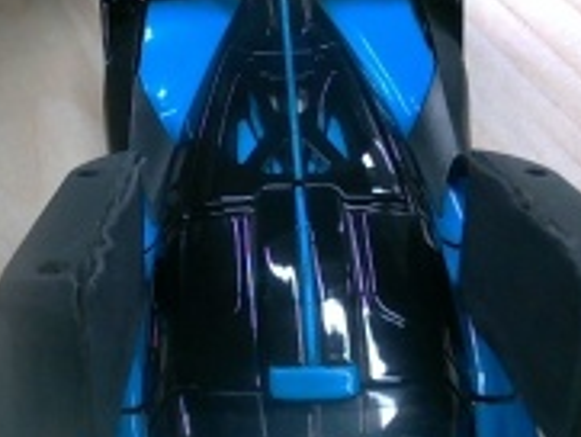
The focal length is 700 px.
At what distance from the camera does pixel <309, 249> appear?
9.1 centimeters
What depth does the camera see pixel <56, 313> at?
6.4 centimeters
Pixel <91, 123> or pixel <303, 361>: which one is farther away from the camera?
Pixel <91, 123>
